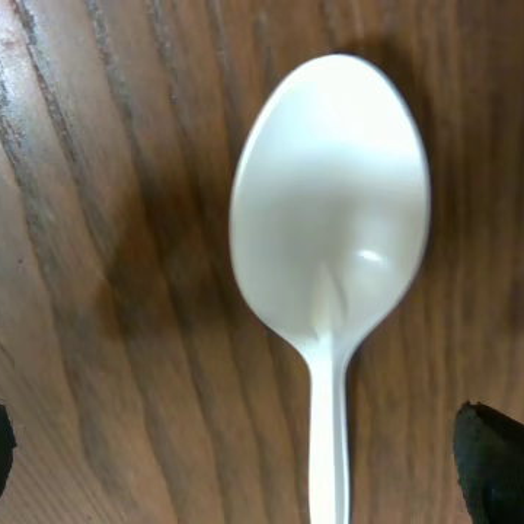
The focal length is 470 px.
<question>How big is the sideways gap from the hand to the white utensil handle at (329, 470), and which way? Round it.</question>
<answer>3 centimetres to the right.</answer>
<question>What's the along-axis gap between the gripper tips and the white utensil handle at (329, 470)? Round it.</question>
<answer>3 centimetres.</answer>
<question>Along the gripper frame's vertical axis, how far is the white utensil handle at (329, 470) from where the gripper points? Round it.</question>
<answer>4 centimetres down.</answer>
